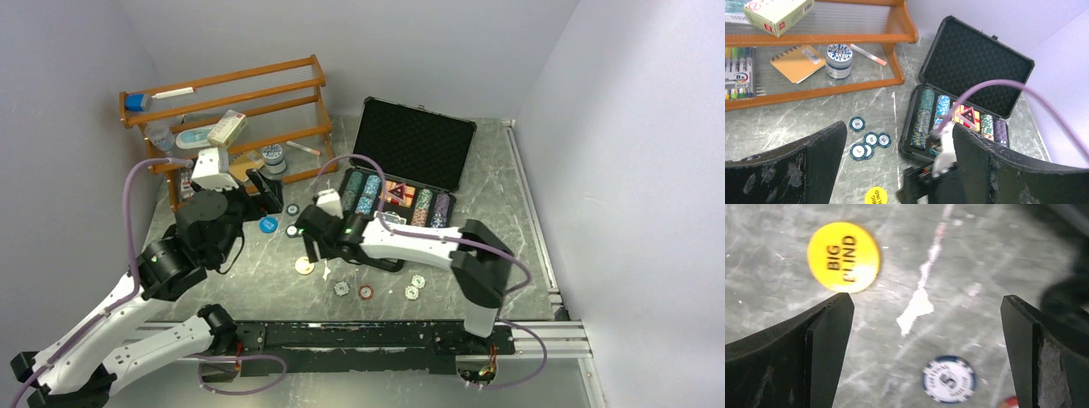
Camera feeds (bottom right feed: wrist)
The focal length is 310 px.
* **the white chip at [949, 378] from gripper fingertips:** 4.3 in
